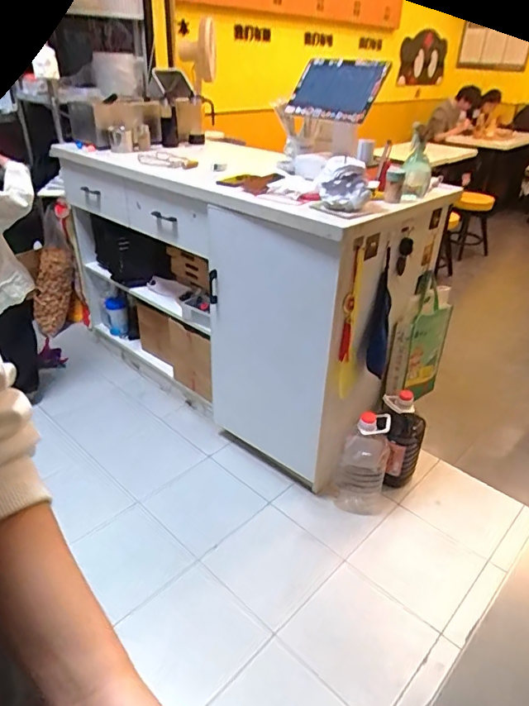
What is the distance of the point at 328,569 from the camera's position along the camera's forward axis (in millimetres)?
1372

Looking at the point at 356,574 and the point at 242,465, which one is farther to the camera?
the point at 242,465

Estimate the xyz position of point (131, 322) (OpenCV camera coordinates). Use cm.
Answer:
(-57.8, -13.1, 212.2)

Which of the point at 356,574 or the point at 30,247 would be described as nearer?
the point at 356,574

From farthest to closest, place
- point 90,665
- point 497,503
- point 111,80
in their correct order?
1. point 111,80
2. point 497,503
3. point 90,665

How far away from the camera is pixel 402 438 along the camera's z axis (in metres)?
1.556

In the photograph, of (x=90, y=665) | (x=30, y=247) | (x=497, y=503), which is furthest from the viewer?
(x=30, y=247)

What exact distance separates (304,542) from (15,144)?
6.848 feet

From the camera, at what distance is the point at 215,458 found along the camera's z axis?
1.692 m

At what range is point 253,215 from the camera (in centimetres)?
133.8

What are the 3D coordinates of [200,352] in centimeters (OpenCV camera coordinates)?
(-22.5, -0.1, 172.1)

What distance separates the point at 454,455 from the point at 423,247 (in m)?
0.965

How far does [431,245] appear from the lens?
1543 mm

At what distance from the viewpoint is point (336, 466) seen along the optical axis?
4.976 ft

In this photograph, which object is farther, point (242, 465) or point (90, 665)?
point (242, 465)

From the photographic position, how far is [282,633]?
1.201m

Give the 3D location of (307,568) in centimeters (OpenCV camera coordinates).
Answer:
(11.9, 60.1, 136.7)

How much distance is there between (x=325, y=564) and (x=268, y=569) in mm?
164

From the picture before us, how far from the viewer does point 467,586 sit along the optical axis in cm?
132.9

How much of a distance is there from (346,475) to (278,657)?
1.756ft

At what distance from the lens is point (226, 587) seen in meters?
1.296

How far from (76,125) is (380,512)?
1.805 m

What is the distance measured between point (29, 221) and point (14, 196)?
34.47 inches
